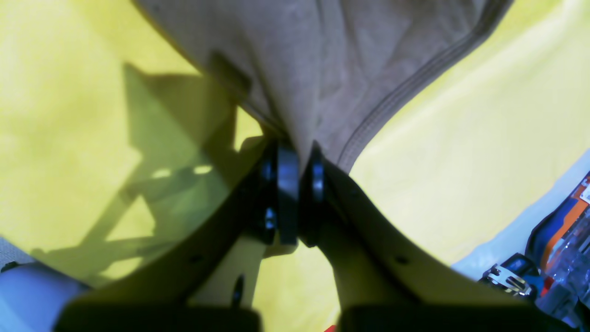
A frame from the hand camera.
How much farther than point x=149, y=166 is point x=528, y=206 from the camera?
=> 17.7 centimeters
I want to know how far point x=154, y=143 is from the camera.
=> 10.6 centimeters
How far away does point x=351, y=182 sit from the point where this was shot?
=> 9.1 centimeters
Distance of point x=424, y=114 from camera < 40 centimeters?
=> yep
